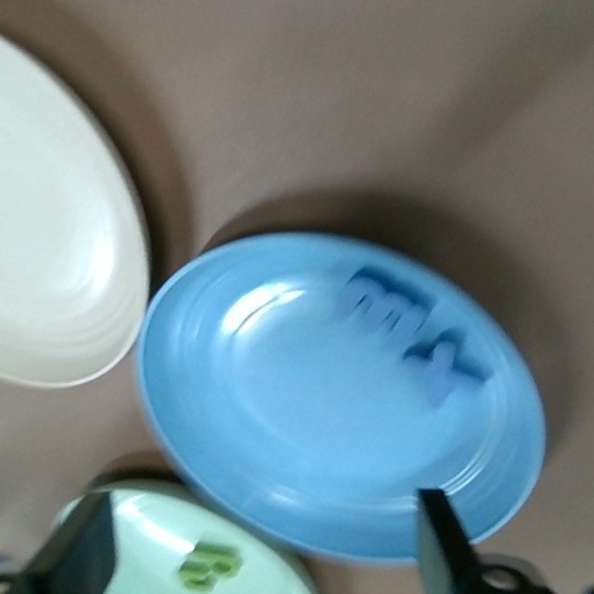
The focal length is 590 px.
Does the blue plate at [325, 380] have a width larger than 40 cm?
=> Nope
